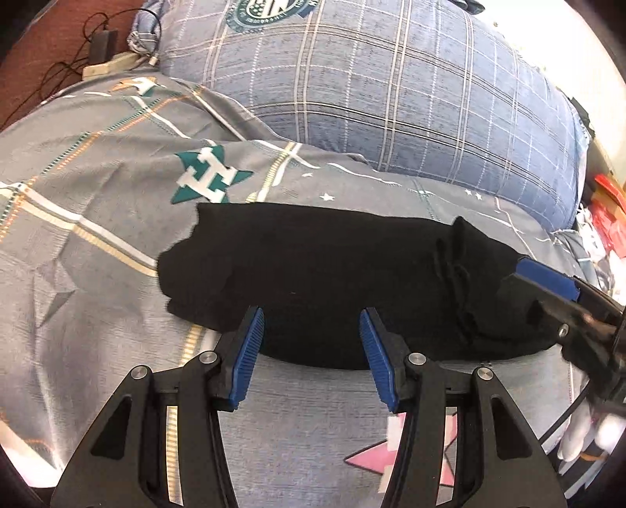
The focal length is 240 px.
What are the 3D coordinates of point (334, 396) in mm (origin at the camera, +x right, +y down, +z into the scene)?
(16, 93, 139)

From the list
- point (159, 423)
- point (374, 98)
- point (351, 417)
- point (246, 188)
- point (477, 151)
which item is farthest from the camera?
point (477, 151)

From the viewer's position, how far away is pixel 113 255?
148mm

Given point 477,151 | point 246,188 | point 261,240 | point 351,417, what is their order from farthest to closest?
point 477,151, point 246,188, point 261,240, point 351,417

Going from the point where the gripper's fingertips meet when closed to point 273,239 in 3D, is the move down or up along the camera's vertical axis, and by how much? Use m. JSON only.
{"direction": "up", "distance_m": 0.048}

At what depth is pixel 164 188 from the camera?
0.204 metres

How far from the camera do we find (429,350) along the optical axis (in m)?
0.149

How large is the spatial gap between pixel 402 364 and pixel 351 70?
42.1 centimetres

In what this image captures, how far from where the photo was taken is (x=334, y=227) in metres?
0.200

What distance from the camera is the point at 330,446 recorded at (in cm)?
11.6

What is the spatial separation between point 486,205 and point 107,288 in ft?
1.950

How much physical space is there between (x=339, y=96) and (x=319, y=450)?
44.5cm

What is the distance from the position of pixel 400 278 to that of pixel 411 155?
1.052 feet

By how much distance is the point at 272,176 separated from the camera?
0.294 meters

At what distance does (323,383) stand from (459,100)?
51.2 centimetres

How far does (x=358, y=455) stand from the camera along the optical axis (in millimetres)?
113

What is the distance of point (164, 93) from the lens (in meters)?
0.237

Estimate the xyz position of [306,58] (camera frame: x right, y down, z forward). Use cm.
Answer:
(-0.6, -32.4, 29.7)

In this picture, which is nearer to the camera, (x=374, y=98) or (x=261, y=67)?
(x=261, y=67)

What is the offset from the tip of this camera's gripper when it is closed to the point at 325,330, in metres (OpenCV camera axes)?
(0.010, 0.013, 0.022)

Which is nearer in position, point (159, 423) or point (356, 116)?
point (159, 423)

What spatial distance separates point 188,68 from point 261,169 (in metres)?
0.259

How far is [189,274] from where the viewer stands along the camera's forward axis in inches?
5.83

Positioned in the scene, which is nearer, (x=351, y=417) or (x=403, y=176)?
(x=351, y=417)

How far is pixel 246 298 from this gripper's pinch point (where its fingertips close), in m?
0.047

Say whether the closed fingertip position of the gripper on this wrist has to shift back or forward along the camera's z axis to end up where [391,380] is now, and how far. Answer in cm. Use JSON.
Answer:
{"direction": "back", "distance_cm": 6.0}

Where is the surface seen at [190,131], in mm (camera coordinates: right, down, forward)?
(-161, -169, 264)
